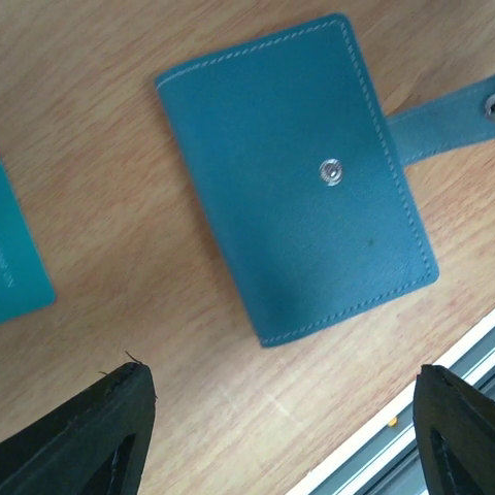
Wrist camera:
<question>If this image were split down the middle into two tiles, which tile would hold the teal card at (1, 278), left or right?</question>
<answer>left</answer>
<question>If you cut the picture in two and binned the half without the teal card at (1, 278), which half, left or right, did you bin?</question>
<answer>right</answer>
